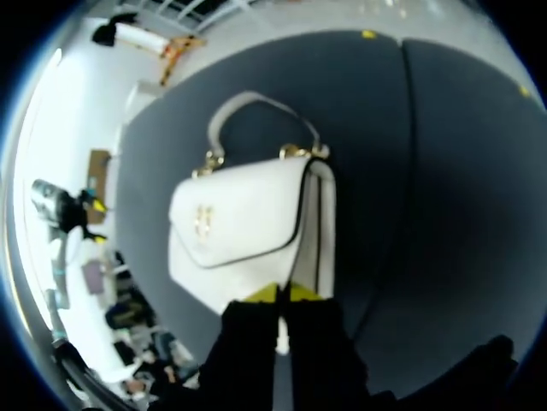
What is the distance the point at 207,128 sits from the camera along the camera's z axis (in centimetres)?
25.1

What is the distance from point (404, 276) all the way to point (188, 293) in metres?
0.336

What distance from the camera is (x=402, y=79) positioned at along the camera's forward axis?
117mm

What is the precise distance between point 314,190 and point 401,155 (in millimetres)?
86

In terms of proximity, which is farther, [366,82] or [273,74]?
[273,74]

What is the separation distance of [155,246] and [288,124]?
1.285 feet

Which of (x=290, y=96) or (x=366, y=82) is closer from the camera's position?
(x=366, y=82)

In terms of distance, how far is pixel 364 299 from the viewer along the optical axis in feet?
0.476

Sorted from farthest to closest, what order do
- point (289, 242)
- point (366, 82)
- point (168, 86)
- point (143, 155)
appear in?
point (168, 86) → point (143, 155) → point (366, 82) → point (289, 242)

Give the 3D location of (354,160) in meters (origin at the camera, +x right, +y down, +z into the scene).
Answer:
(0.066, -0.047, 0.151)

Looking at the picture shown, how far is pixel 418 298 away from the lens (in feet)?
0.389

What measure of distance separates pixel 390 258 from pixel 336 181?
3.34 inches

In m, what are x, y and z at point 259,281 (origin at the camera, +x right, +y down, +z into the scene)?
(-0.016, 0.049, 0.125)

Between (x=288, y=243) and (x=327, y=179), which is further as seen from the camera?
(x=327, y=179)

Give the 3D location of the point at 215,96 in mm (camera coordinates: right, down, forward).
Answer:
(-110, -196, 246)

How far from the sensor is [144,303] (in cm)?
201.8

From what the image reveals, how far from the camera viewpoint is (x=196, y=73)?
292 mm

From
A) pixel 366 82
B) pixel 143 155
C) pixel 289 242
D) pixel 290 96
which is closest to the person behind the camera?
pixel 289 242

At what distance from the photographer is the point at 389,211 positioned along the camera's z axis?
13.7 centimetres

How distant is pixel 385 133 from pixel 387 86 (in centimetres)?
5.7

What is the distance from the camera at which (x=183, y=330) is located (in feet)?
1.037

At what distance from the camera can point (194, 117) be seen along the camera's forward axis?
0.274 metres

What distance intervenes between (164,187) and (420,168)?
1.373 feet
